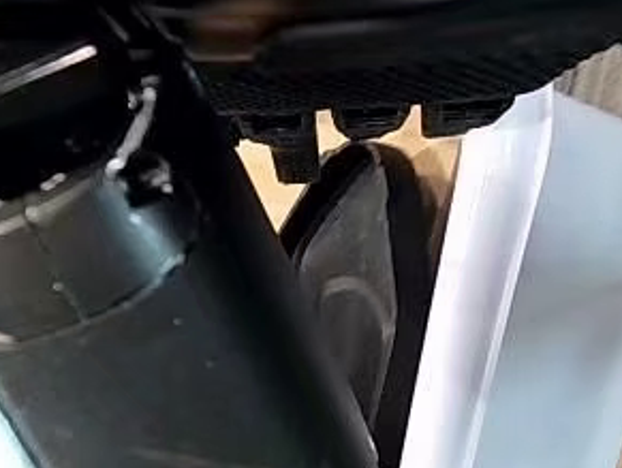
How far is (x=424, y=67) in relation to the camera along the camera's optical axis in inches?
2.86

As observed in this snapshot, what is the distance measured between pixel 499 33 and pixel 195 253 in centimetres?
3.6

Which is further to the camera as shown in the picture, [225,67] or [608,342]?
[608,342]

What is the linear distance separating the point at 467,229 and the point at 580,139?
2.79 inches

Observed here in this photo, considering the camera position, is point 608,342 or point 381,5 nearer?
point 381,5

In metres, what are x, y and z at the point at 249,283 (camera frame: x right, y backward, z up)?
(-0.007, -0.068, -0.005)

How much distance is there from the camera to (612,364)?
424 mm

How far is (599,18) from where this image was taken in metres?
0.064

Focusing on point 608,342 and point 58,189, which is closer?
point 58,189

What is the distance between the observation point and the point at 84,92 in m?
0.062

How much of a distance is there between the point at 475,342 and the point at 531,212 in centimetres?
6.2

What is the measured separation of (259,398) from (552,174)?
243mm

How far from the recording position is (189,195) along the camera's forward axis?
0.064 m

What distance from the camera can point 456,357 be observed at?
0.283 m

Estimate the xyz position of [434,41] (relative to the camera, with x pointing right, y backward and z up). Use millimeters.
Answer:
(12, -64, 18)

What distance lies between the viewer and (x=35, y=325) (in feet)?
0.206

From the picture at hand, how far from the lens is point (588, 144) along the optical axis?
0.989 feet

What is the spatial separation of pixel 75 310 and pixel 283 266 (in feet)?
0.078

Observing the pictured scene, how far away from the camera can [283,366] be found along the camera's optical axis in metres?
0.071

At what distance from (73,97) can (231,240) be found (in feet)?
0.067

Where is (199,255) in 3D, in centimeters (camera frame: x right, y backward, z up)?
(-1.1, -6.4, -0.2)
